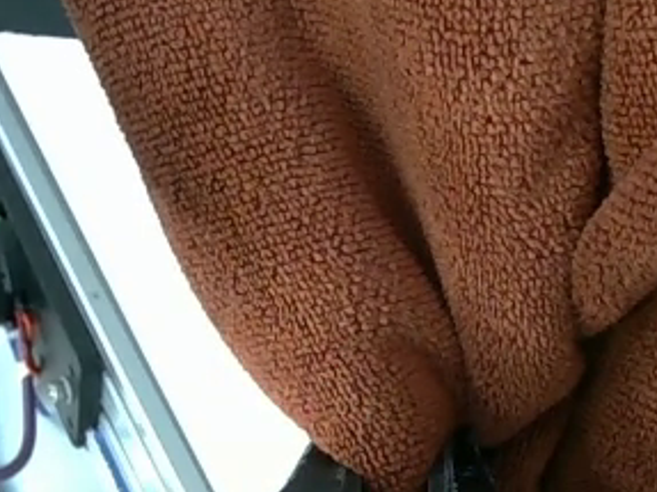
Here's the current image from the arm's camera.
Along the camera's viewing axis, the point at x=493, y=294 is 0.112 meters out.
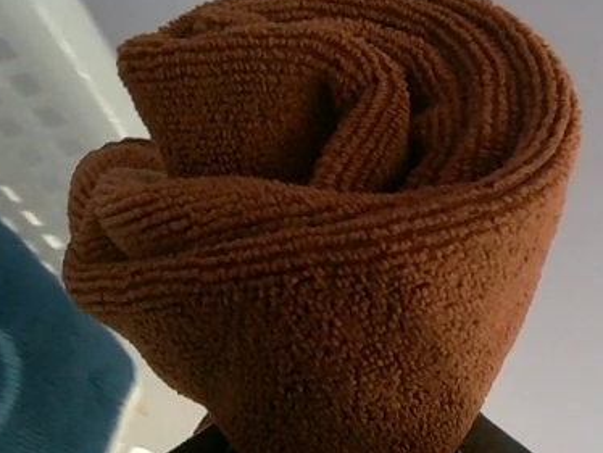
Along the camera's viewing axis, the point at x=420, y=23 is 0.093 meters out.
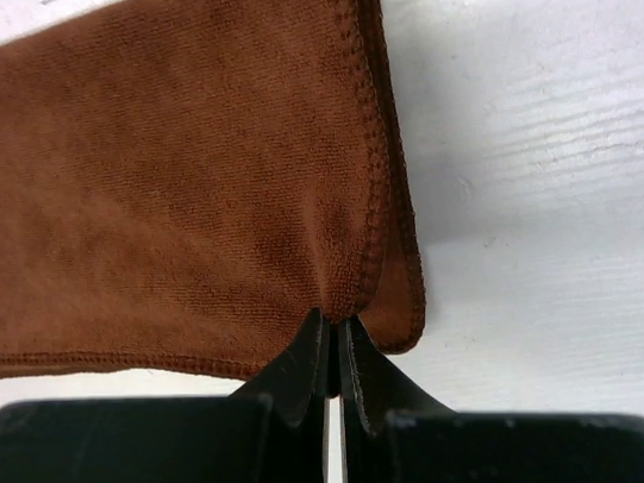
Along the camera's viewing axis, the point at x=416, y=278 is 0.170 meters out.
